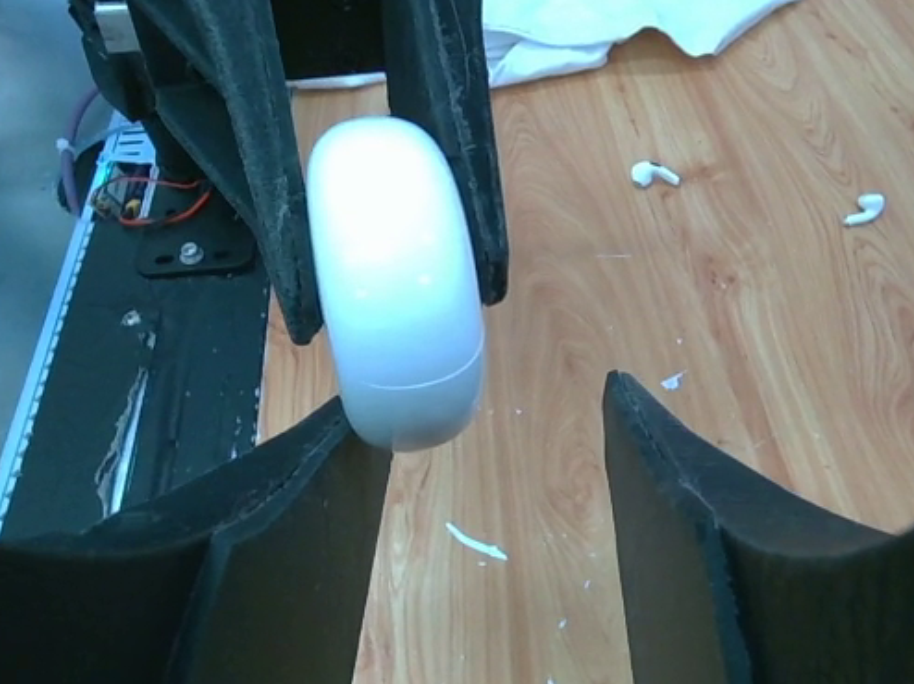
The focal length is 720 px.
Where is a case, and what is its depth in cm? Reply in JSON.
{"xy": [396, 283], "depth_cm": 8.7}
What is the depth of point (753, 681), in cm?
6.1
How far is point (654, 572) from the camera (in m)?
0.094
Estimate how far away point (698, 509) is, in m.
0.079
